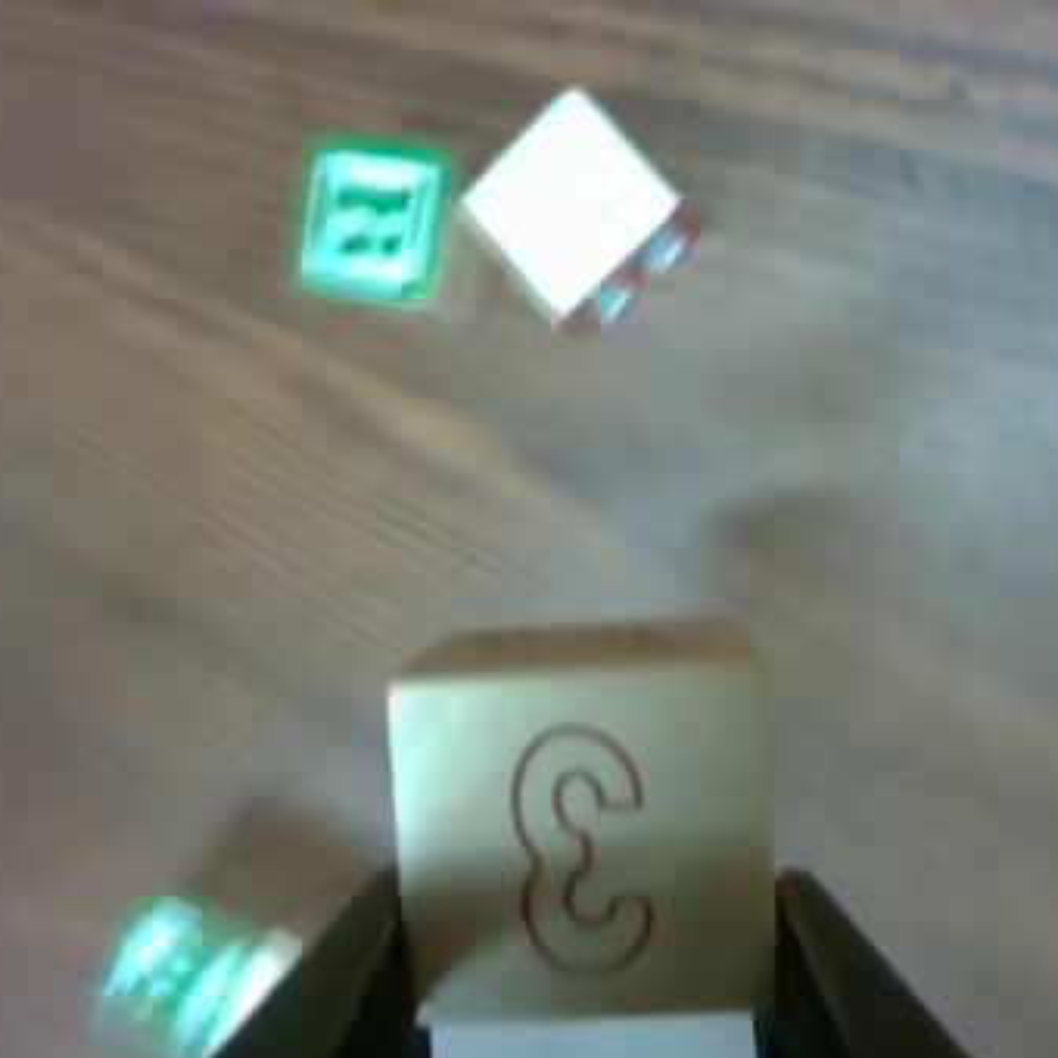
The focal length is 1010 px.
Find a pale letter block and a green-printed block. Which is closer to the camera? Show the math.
Pale letter block: at (577, 823), depth ≈ 8.4 cm
Green-printed block: at (374, 225), depth ≈ 18.9 cm
Depths: 8.4 < 18.9
Closer: pale letter block
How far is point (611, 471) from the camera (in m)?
0.215
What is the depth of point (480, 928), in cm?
8.4
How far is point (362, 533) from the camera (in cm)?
23.0
